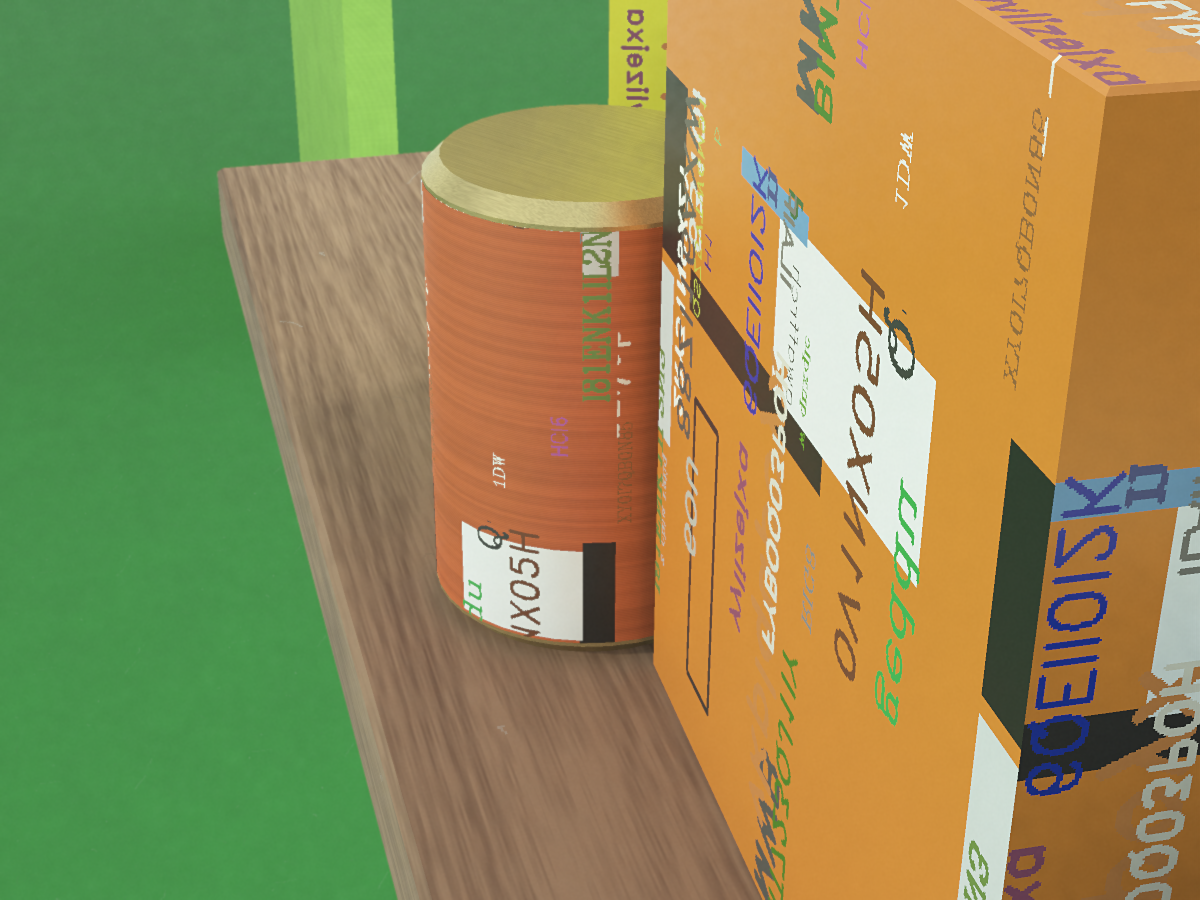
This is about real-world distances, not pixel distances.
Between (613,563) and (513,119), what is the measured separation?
0.105 m

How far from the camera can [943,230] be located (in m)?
0.251

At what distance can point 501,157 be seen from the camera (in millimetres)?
421

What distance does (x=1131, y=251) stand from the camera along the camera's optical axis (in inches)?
8.41

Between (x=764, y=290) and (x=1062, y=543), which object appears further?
(x=764, y=290)

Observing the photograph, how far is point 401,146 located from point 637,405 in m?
2.852

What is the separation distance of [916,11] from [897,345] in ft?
0.153

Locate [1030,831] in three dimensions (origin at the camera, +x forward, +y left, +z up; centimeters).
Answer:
(25.0, -5.6, -4.9)

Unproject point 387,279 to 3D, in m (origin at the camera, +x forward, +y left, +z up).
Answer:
(0.646, 0.071, 0.057)

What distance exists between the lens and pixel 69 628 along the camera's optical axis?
1.901 meters

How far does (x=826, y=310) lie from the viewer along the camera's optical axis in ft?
0.981

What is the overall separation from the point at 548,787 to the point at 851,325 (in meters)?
0.152

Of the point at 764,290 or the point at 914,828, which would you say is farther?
the point at 764,290

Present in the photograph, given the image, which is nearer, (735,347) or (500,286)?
(735,347)

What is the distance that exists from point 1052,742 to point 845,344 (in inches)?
2.92

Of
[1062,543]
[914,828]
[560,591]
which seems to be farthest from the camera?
[560,591]

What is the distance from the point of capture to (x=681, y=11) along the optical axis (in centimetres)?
36.3

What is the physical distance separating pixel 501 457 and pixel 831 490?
13.3 centimetres

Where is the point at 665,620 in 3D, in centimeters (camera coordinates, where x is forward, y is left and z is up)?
(42.6, -1.4, -3.8)

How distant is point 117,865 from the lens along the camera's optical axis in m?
1.586

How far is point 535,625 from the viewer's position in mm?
442

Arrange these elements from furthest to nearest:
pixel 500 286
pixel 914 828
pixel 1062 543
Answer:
pixel 500 286 > pixel 914 828 > pixel 1062 543

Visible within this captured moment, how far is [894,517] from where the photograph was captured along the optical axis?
279 mm
